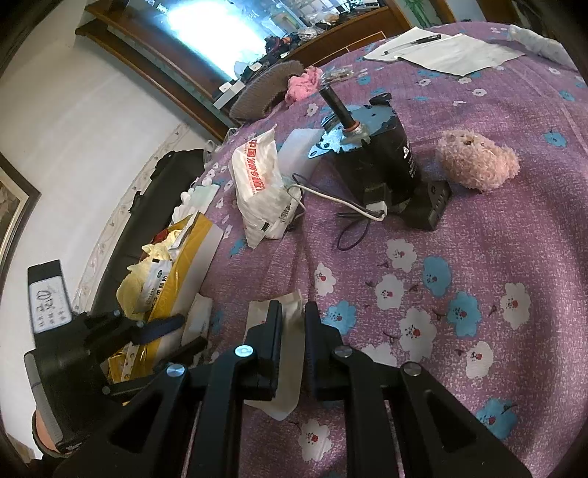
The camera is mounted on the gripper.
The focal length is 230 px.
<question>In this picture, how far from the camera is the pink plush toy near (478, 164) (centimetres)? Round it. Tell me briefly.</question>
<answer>In camera coordinates, the pink plush toy near (478, 164) has a depth of 8cm.</answer>
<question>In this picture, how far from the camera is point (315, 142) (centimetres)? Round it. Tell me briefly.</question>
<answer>In camera coordinates, point (315, 142) has a depth of 21cm.</answer>
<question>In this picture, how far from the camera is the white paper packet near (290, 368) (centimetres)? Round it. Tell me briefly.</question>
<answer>In camera coordinates, the white paper packet near (290, 368) has a depth of 12cm.</answer>
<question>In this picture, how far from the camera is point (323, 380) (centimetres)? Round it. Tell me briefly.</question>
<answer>In camera coordinates, point (323, 380) has a depth of 7cm.</answer>
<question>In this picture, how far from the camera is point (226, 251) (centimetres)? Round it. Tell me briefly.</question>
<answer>In camera coordinates, point (226, 251) has a depth of 26cm.</answer>
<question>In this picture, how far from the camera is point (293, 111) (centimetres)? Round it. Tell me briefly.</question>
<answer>In camera coordinates, point (293, 111) has a depth of 37cm.</answer>
